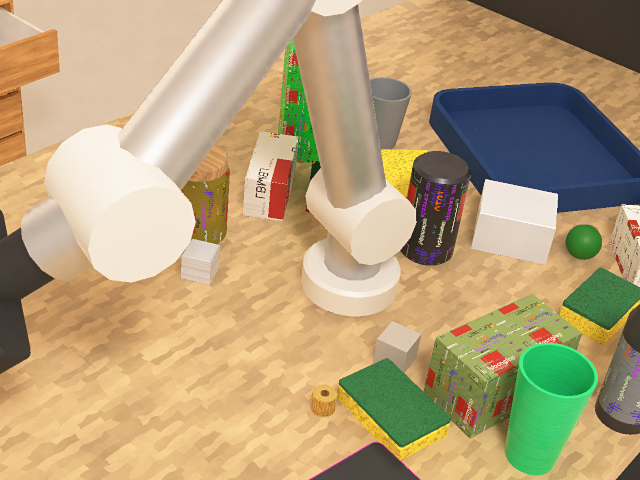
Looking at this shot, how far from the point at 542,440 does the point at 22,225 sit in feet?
1.606

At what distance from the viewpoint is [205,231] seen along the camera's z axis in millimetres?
1150

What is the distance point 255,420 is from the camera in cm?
97.0

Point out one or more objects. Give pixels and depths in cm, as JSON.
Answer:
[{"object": "sponge", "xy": [393, 408], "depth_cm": 96.5}, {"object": "tray", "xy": [539, 143], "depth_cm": 143.5}]

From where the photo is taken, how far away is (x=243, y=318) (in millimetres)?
1084

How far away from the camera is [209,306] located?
109.4 cm

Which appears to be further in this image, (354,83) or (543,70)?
(543,70)

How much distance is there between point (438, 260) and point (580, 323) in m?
0.177

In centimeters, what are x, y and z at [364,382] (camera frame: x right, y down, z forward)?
(4.3, 13.9, 98.9)

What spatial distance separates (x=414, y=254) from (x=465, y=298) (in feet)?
0.264

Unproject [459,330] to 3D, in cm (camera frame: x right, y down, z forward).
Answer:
(13.5, 8.8, 98.4)

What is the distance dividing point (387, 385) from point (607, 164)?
23.19 inches

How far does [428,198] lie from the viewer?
1.131 metres

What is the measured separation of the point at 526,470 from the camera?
0.947 metres

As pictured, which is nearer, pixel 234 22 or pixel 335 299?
pixel 234 22

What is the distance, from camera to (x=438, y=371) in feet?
3.238

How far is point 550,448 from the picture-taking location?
922 mm

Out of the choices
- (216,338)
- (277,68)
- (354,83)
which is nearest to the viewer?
(354,83)
